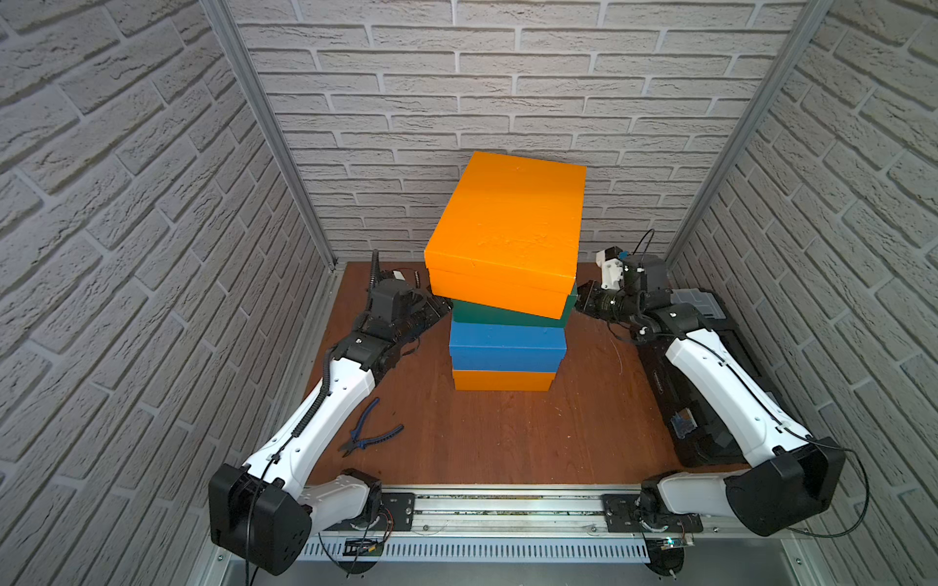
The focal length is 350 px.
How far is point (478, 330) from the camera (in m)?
0.768
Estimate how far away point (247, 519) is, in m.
0.420
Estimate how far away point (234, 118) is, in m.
0.781
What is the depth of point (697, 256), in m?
1.113
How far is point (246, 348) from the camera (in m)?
0.829
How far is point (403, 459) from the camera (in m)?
0.829
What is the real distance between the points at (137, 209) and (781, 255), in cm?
124.2
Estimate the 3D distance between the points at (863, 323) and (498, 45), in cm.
88.4
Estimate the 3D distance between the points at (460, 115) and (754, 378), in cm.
91.5
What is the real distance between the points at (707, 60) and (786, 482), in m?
0.852
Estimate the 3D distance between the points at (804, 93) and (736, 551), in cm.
96.3
